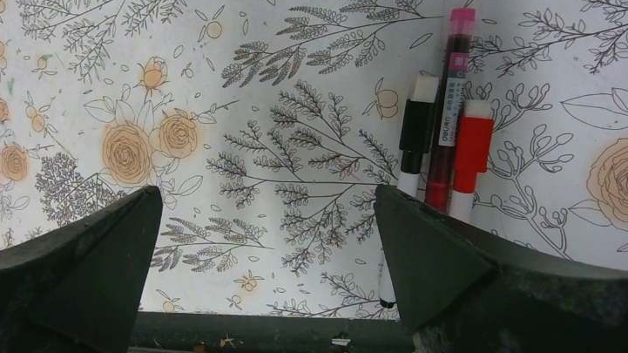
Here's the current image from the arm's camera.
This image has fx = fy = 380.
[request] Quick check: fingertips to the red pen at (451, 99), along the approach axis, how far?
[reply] About 0.039 m
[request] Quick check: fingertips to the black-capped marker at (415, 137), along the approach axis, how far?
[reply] About 0.030 m
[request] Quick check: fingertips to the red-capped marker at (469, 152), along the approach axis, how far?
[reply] About 0.020 m
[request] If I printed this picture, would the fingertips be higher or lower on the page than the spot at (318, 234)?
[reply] Higher
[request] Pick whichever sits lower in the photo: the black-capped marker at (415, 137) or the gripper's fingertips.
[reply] The gripper's fingertips
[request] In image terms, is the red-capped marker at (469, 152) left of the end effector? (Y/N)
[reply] N
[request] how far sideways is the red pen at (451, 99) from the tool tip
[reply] Right 0.080 m
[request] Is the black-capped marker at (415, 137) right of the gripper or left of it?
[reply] Right
